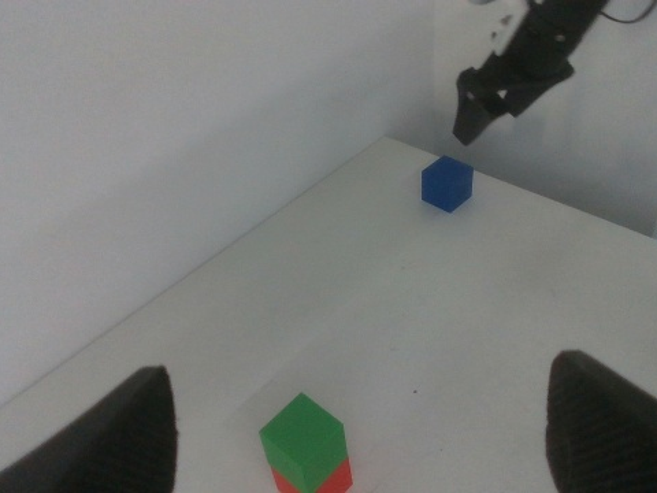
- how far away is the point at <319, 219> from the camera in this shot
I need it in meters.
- It's about 0.899 m away.
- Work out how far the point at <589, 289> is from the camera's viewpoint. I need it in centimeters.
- It's 72.1 cm away.
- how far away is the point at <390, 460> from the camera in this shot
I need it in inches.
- Its depth is about 23.7 in.
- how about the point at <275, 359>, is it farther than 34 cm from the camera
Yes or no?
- Yes.
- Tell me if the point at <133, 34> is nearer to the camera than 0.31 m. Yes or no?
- No.
